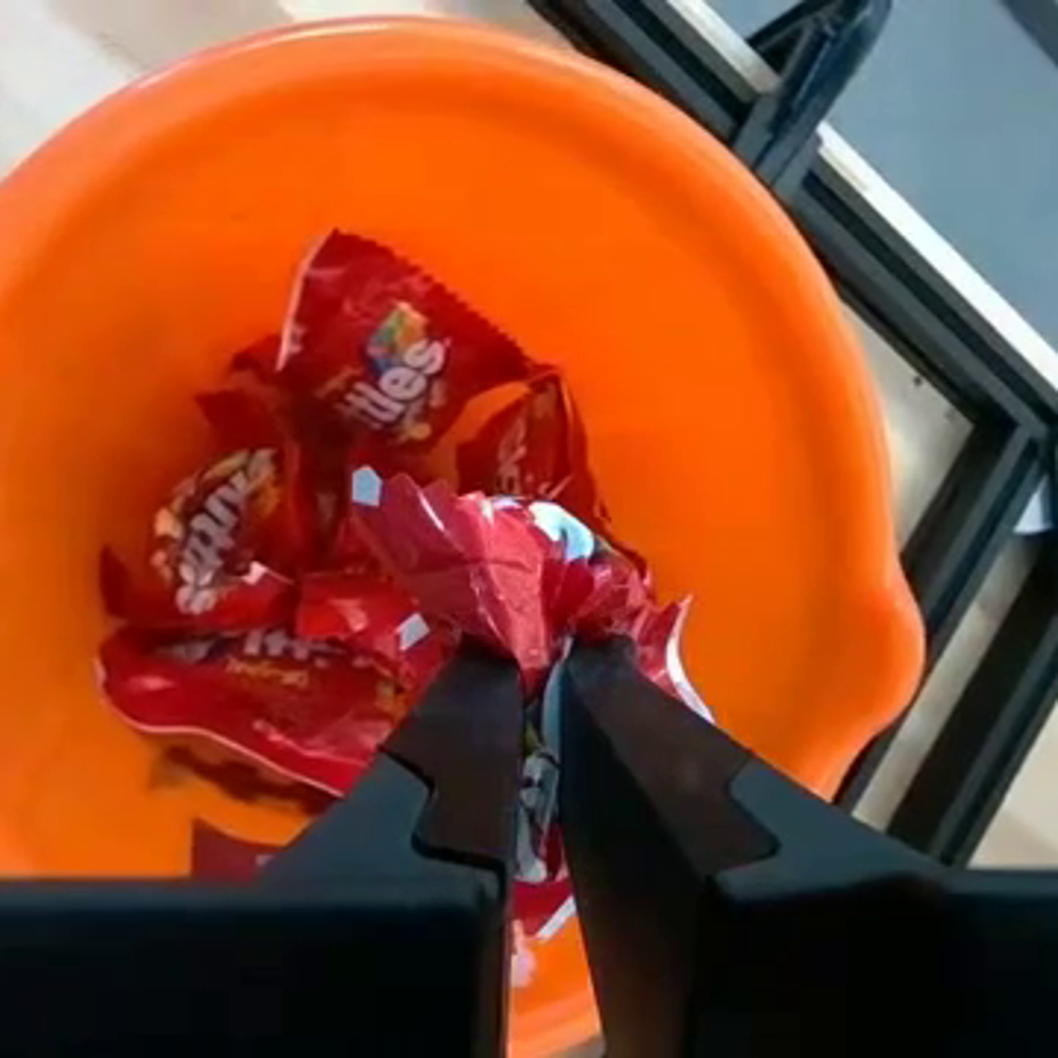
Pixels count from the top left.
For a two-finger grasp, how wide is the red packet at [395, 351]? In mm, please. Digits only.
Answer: 49
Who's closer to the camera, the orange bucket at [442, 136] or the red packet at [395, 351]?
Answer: orange bucket
